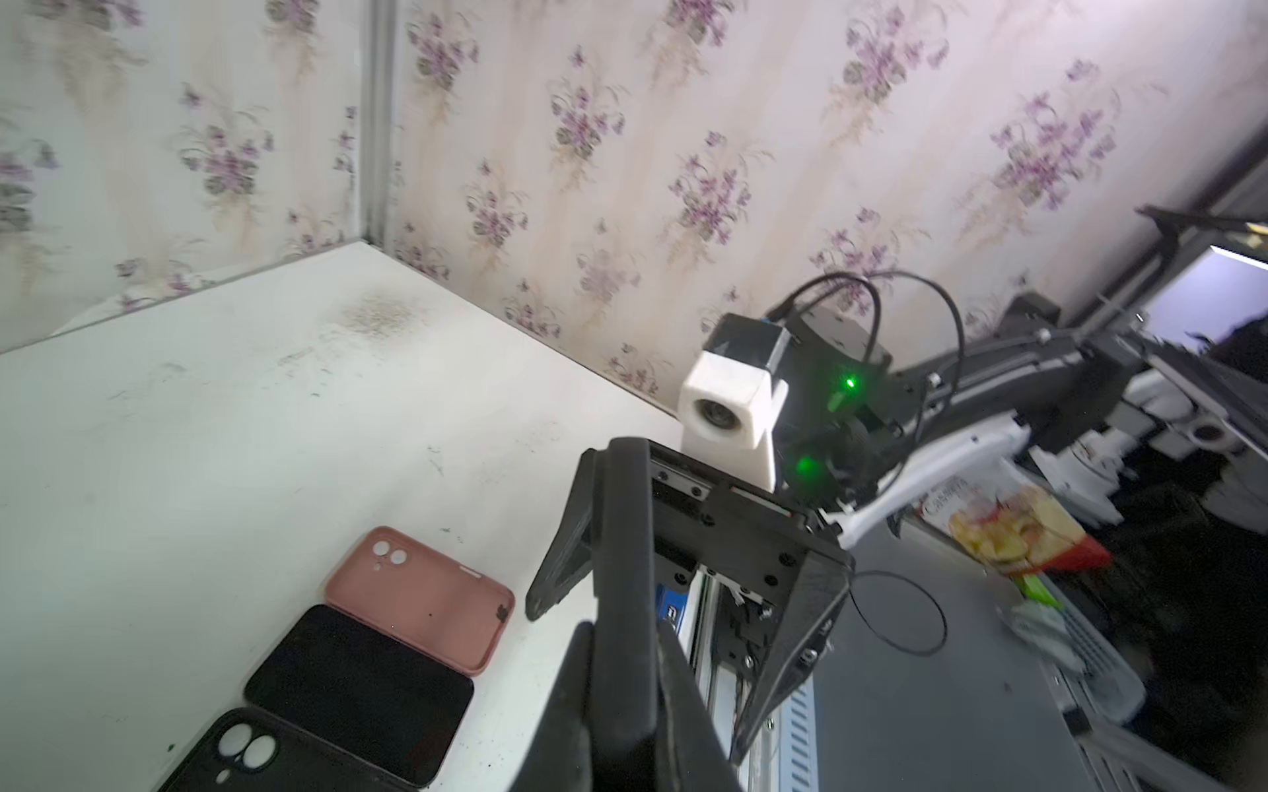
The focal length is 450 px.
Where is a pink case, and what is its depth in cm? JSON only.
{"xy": [419, 598], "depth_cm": 39.8}
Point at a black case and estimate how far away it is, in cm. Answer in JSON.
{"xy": [254, 754], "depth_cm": 29.4}
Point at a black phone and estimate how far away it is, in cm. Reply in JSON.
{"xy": [361, 686], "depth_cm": 33.6}
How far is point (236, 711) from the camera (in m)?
0.300
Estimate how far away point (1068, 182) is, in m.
0.528
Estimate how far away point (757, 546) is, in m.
0.216
